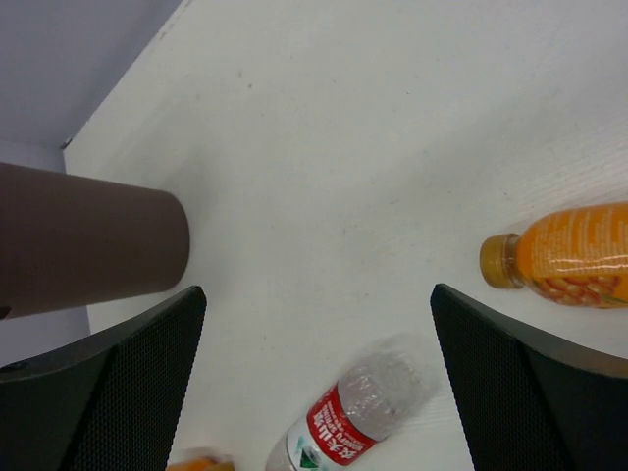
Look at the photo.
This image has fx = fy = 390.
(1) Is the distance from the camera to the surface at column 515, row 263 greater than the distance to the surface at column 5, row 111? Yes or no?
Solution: no
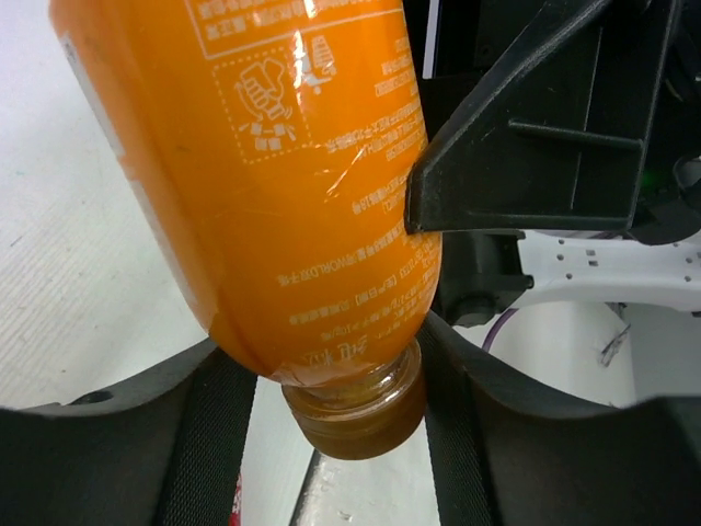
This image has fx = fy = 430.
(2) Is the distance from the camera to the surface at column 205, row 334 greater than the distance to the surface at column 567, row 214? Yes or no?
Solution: yes
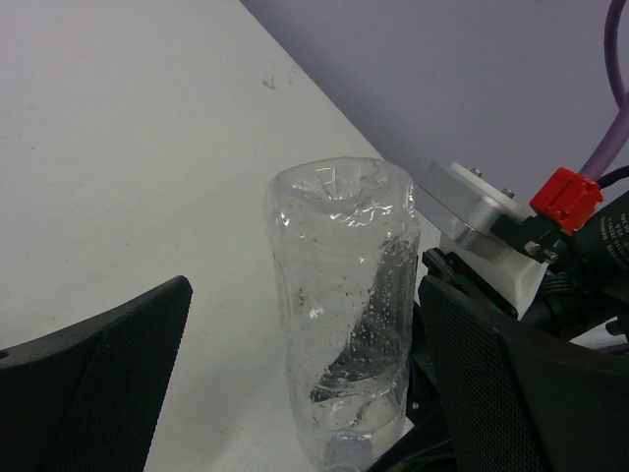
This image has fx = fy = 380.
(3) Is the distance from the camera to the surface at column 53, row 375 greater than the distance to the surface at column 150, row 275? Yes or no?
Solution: no
